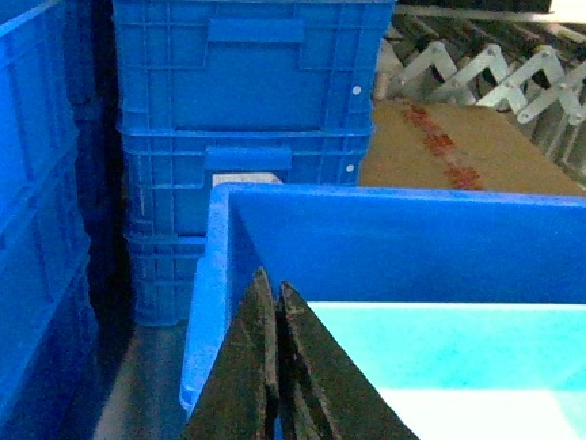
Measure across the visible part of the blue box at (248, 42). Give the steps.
Real span ~ 29.2 cm
Opposite edges: (117, 39), (378, 46)
Span in the image = sqrt((378 - 117)**2 + (46 - 39)**2) = 261 px
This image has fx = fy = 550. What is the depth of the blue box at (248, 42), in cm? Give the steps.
Depth = focal length * real span / span in the image = 550 * 29.2 / 261 = 61.5 cm
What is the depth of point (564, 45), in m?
1.106
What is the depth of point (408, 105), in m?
1.071
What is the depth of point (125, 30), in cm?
58.5
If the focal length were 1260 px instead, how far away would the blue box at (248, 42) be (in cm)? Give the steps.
Depth = focal length * real span / span in the image = 1260 * 29.2 / 261 = 141.0 cm
